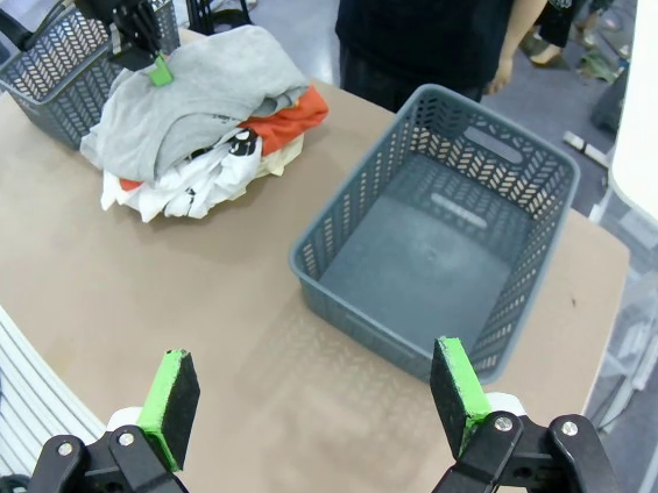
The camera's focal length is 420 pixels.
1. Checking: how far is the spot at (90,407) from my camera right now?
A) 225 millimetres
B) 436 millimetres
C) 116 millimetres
B
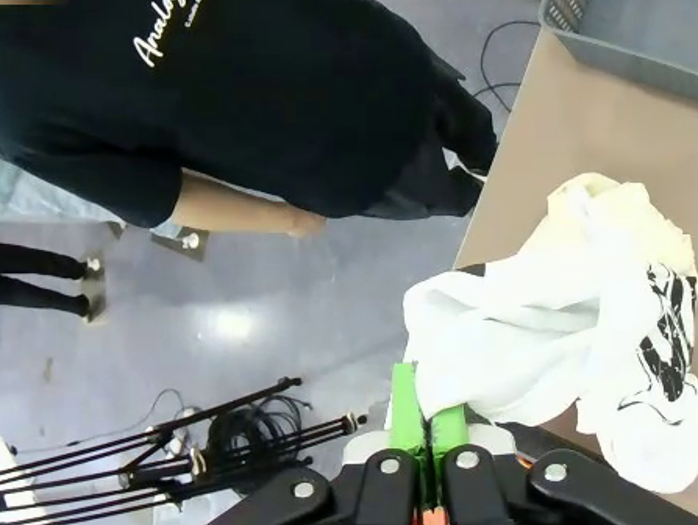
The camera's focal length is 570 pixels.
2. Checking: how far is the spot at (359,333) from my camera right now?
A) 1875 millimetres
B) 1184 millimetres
A
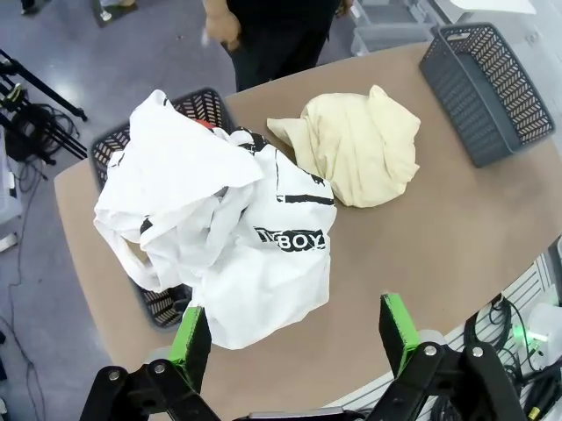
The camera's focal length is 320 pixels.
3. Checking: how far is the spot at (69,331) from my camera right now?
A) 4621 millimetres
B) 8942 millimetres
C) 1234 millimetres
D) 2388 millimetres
C
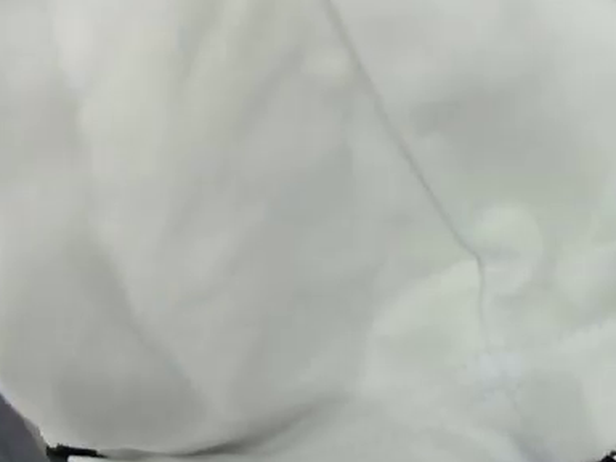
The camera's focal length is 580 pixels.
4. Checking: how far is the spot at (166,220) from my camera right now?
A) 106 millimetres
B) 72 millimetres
B
